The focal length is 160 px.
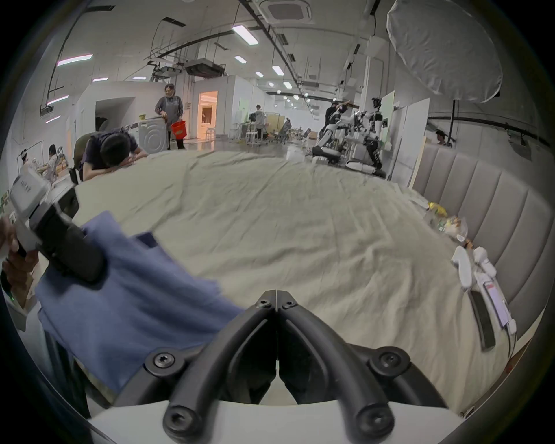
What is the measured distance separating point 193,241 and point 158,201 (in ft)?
0.68

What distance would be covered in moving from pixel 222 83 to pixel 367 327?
823.3 cm

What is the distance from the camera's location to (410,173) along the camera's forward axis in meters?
1.97

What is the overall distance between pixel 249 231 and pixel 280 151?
468.9 cm

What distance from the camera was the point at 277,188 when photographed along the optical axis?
19.70 inches

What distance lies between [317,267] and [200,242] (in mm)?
196

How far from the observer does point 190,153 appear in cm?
91.6

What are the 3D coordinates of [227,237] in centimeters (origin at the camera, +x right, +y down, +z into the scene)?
(-8.7, 2.6, 27.8)

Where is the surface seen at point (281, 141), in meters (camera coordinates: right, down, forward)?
(0.170, -3.207, 6.042)

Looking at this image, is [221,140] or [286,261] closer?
[286,261]

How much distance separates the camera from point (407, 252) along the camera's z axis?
0.29 metres

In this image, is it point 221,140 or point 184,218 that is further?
point 221,140

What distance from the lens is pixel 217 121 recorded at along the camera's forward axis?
597.8cm

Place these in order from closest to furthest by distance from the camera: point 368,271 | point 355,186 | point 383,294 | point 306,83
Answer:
point 383,294, point 368,271, point 355,186, point 306,83

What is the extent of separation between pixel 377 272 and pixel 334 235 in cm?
11.3

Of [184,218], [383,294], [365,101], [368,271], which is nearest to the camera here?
[383,294]

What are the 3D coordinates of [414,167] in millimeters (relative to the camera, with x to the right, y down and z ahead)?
(2107, -849, 1859)

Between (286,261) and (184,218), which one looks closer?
(286,261)

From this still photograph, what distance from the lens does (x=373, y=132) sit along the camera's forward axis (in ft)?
6.64

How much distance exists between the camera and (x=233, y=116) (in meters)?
5.88

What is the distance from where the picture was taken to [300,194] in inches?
19.07

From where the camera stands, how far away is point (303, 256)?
262 millimetres

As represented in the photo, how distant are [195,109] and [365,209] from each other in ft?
27.36
